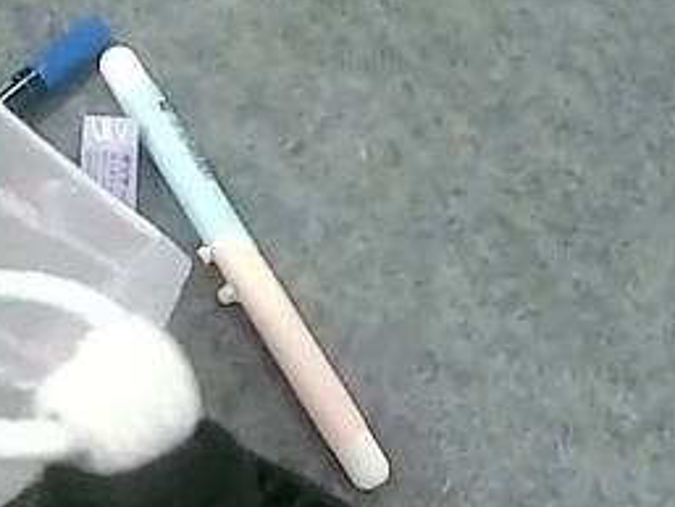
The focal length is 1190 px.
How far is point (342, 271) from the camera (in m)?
0.342
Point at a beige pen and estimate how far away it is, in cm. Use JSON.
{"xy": [229, 245], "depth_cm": 32.6}
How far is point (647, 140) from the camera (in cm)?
37.9
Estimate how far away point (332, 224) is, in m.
0.345
